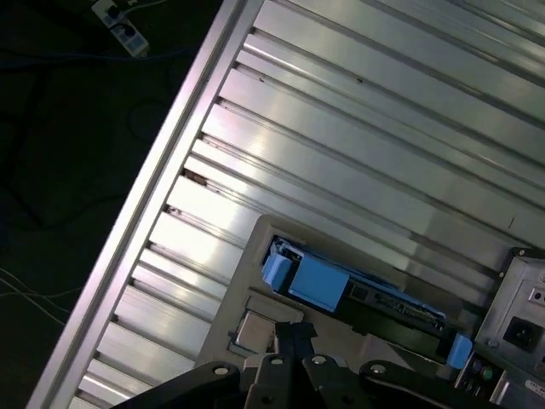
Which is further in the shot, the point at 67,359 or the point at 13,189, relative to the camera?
the point at 13,189

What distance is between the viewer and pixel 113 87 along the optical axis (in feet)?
3.760

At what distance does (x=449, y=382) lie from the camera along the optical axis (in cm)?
32.7

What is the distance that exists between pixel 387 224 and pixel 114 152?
1051 mm

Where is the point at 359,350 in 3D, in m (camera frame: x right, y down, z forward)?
(0.085, 0.136, 0.322)

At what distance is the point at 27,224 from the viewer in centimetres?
113.4

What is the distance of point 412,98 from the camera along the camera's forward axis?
13.48 inches

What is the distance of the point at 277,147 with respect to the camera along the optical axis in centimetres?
34.0

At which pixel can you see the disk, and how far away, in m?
(319, 285), 0.176 m

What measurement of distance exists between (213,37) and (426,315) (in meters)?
0.313

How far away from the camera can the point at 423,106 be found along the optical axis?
343 mm

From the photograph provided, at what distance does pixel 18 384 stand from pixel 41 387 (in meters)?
1.123

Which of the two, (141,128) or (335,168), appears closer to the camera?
(335,168)

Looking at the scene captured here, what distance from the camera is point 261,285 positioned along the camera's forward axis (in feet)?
1.065

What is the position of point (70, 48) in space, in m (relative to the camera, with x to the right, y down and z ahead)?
(-0.684, -0.544, 1.141)

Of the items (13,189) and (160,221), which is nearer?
(160,221)

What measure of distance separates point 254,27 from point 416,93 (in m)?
0.179

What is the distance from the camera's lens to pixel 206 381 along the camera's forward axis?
0.103m
